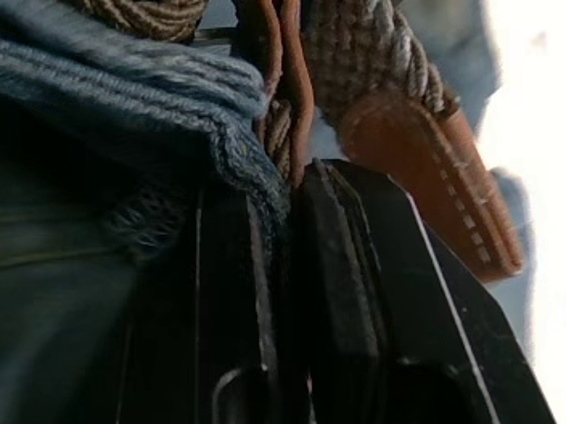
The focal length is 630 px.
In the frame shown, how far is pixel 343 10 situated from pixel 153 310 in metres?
0.063

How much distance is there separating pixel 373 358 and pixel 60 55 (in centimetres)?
5.1

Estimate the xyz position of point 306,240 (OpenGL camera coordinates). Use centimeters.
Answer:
(0.2, -0.3, -7.3)

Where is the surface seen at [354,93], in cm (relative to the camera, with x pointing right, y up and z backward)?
(1.2, 2.1, -11.3)

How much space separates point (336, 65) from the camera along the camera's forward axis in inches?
4.34

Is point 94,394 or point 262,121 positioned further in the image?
point 262,121

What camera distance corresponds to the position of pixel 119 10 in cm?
8.0

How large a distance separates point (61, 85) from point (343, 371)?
0.150ft

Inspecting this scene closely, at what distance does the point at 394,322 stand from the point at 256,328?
13mm

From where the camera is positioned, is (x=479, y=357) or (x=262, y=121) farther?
(x=262, y=121)

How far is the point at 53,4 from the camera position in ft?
0.249

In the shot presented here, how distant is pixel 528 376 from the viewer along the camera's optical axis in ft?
0.201

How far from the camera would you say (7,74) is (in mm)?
75

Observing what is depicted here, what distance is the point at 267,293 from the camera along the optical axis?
0.220 feet

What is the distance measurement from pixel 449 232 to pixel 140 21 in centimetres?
6.1

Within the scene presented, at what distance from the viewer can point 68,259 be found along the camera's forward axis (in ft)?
0.358

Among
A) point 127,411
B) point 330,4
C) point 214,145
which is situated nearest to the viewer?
point 127,411

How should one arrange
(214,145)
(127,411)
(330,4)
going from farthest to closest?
(330,4) → (214,145) → (127,411)

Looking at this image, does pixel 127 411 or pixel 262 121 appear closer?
pixel 127 411

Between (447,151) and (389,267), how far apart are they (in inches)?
1.88

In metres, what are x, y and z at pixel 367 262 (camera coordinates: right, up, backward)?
(0.009, -0.005, -0.069)

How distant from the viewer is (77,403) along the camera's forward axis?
0.194 ft

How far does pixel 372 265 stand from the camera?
0.223ft
